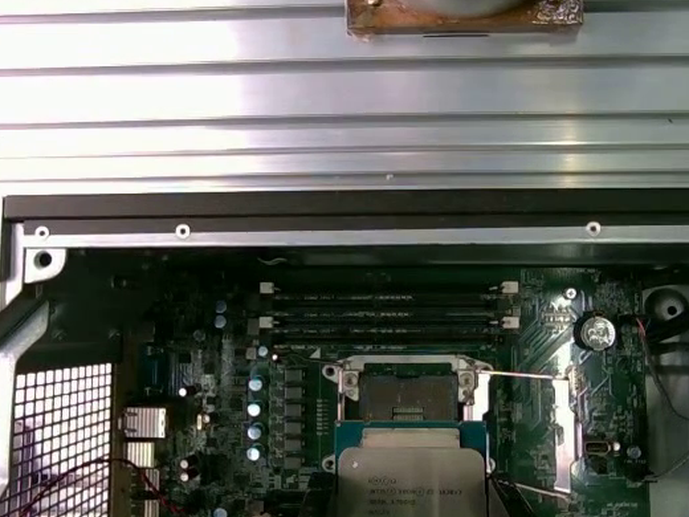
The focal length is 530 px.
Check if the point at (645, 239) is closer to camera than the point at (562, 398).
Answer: Yes
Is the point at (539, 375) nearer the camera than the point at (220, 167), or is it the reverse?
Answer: The point at (539, 375)
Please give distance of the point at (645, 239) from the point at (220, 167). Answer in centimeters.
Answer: Roughly 27.0 cm
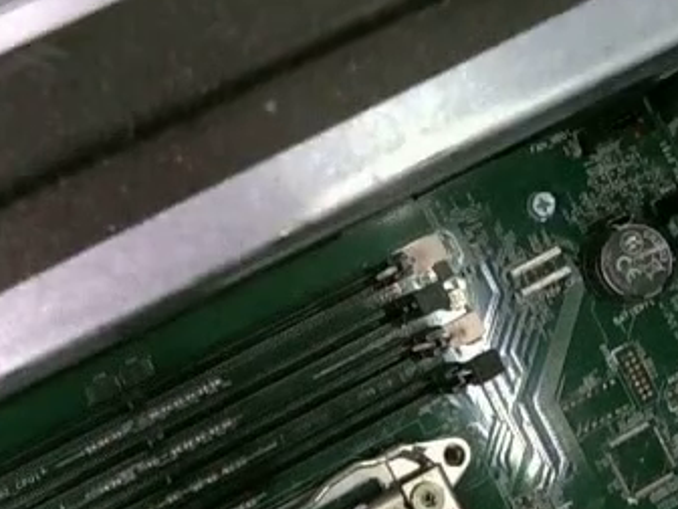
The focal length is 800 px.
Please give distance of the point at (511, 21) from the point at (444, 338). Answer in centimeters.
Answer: Roughly 14.9 cm
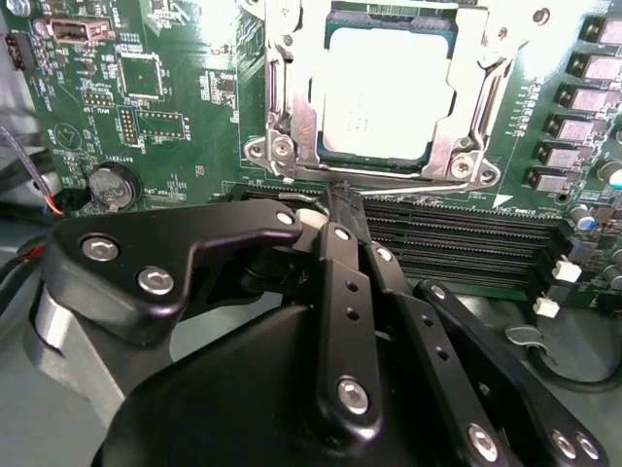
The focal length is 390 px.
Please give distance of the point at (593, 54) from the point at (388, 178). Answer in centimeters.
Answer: Roughly 7.7 cm
